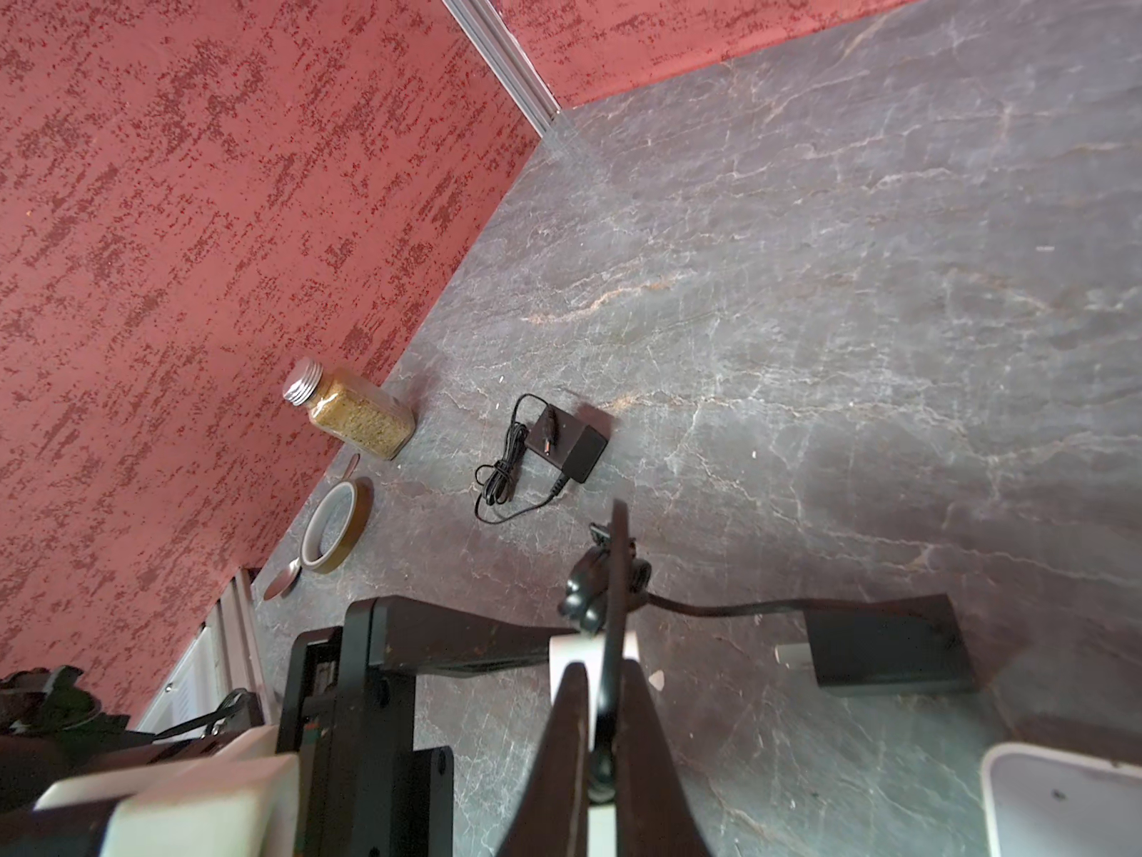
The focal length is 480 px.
Query: What does the jar at (352,408) measure across, in centimeters?
Result: 5.8cm
Query: Distance of the tape roll at (342,510) relative to the jar at (352,408), in centimeters?
Result: 11.0cm
